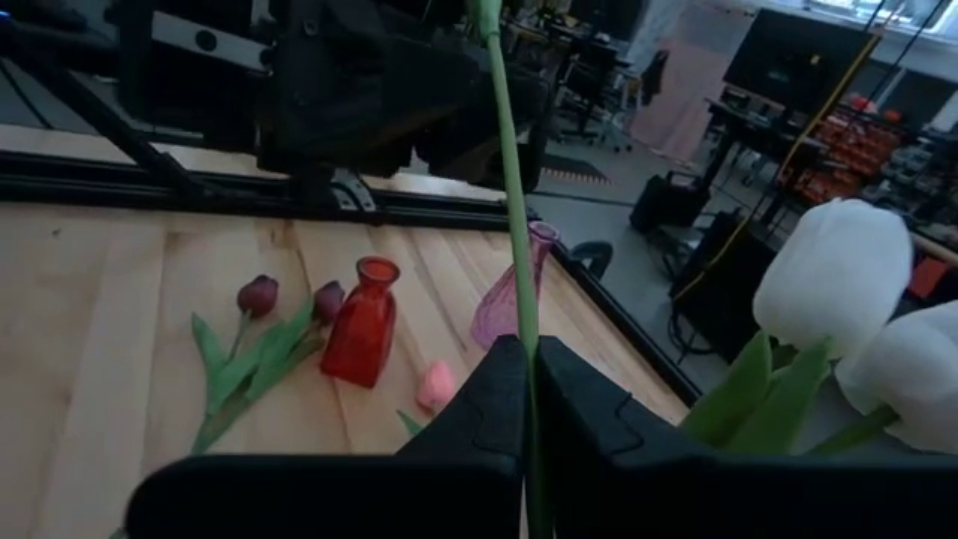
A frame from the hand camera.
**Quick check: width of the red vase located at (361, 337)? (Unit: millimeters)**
47 mm

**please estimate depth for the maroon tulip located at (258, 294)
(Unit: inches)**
17.9 in

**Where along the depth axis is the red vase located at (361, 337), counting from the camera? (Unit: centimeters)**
41.5 cm

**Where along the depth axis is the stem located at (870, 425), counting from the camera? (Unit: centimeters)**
12.8 cm

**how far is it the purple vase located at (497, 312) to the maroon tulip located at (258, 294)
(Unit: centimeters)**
23.8 cm

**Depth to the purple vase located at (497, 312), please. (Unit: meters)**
0.522 m

